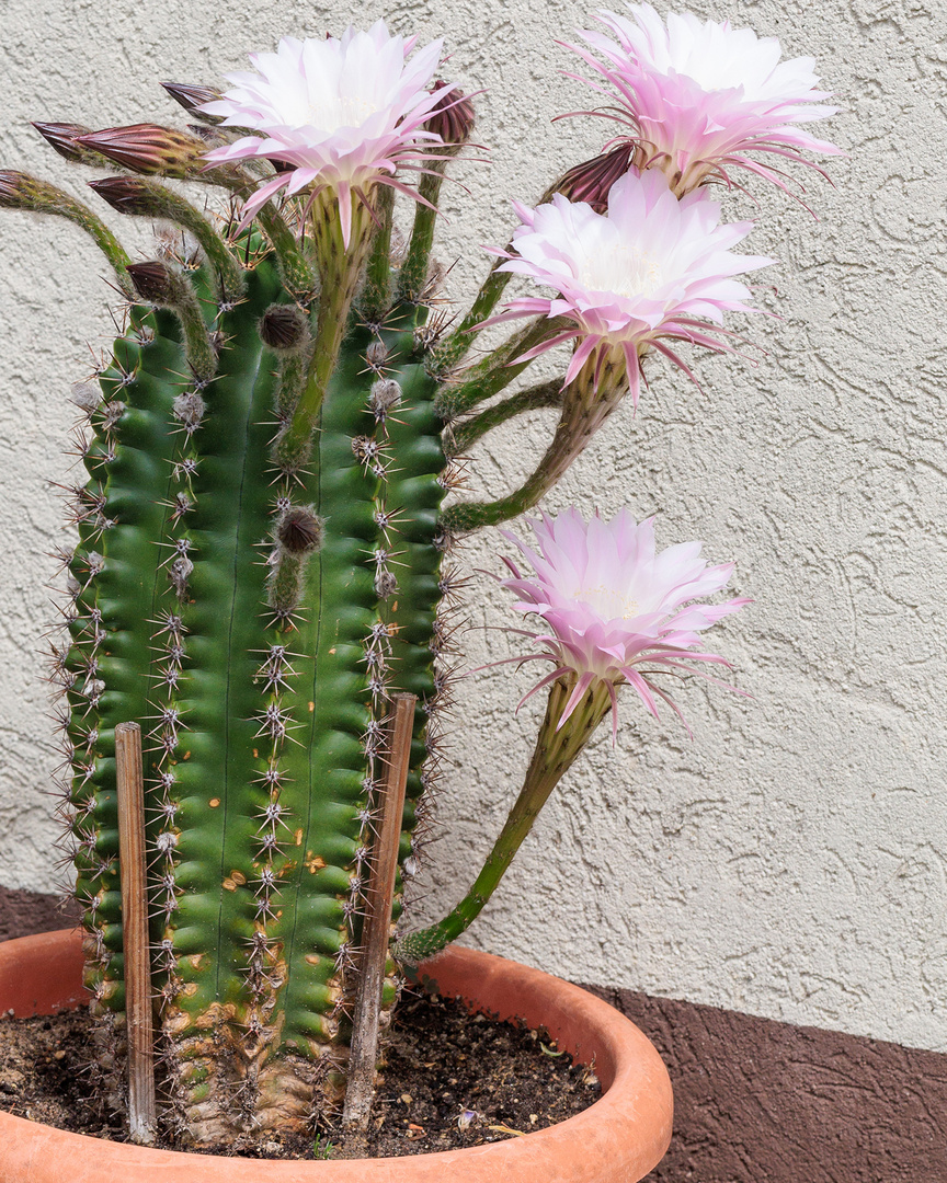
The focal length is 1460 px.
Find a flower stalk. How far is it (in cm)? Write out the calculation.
Pixel: (521, 813)
Edge pixels: (414, 964), (600, 685)
Apparent size = √((600 - 414)² + (964 - 685)²) = 335 px
Physical size ≈ 15.3 cm
Depth = focal length × physical size / apparent size = 1460 × 15.3 / 335 = 66.7 cm
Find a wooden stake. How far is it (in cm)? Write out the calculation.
Pixel: (378, 911)
Edge pixels: (356, 1127), (402, 695)
Apparent size = √((402 - 356)² + (1127 - 695)²) = 434 px
Physical size ≈ 18.6 cm
Depth = focal length × physical size / apparent size = 1460 × 18.6 / 434 = 62.6 cm
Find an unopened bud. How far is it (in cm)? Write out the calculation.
Pixel: (149, 149)
Edge pixels: (79, 137), (203, 158)
Apparent size = √((203 - 79)² + (158 - 137)²) = 126 px
Physical size ≈ 4.6 cm
Depth = focal length × physical size / apparent size = 1460 × 4.6 / 126 = 53.3 cm
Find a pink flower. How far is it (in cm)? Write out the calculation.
Pixel: (629, 271)
Edge pixels: (499, 268), (771, 262)
Apparent size = √((771 - 499)² + (268 - 262)²) = 272 px
Physical size ≈ 10.5 cm
Depth = focal length × physical size / apparent size = 1460 × 10.5 / 272 = 56.4 cm
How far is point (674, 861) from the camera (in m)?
0.849
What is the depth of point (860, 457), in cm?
82.5
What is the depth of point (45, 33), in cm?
89.7
